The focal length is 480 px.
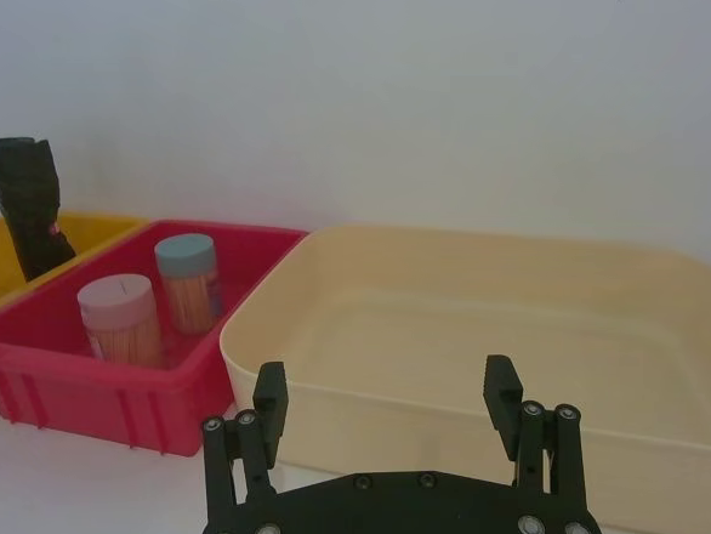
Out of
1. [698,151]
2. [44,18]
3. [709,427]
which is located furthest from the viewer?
[44,18]

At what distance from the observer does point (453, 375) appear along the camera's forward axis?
0.390 metres

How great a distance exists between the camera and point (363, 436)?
26.8 cm

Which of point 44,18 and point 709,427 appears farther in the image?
point 44,18

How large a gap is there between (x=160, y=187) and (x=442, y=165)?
308 mm

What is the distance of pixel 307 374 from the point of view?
394 mm

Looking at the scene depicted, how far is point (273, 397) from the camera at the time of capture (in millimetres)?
153

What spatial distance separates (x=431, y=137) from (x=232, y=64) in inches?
7.97

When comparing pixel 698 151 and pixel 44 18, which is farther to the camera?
pixel 44 18

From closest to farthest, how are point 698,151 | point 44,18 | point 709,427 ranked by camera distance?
point 709,427 → point 698,151 → point 44,18

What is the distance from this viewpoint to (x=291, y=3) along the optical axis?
422mm

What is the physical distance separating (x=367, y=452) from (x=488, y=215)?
0.892 ft

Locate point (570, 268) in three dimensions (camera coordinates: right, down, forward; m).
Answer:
(0.203, 0.002, 0.448)

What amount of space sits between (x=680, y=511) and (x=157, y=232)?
490mm

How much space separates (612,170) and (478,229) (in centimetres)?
12.8

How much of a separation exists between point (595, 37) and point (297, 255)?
1.005 ft

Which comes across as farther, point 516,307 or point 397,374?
point 516,307

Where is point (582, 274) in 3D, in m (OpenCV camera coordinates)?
(0.215, 0.007, 0.447)

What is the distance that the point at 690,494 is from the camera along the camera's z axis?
23.6 cm

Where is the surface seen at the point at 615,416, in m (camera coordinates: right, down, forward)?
(0.191, 0.110, 0.346)

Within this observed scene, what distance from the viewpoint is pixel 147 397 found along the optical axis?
0.291 metres

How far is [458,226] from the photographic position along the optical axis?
0.472 m

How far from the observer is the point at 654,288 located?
17.04 inches
